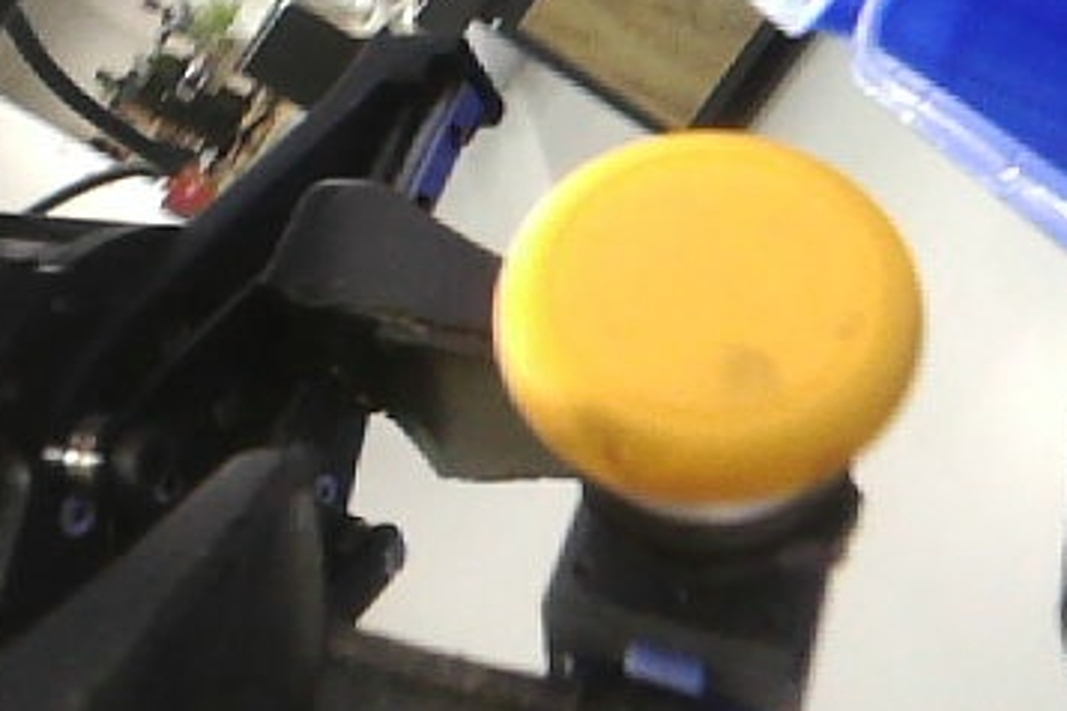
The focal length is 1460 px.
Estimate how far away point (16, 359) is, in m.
0.179
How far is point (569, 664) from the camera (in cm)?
15.8
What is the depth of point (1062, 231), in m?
0.364
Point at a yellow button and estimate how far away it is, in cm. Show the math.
Position in the image: (709, 294)
Edge pixels: (497, 322), (919, 322)
Apparent size = 919 - 497 = 422 px
Real size ≈ 3.7 cm
Depth = focal length · real size / apparent size = 1460 · 3.7 / 422 = 12.8 cm
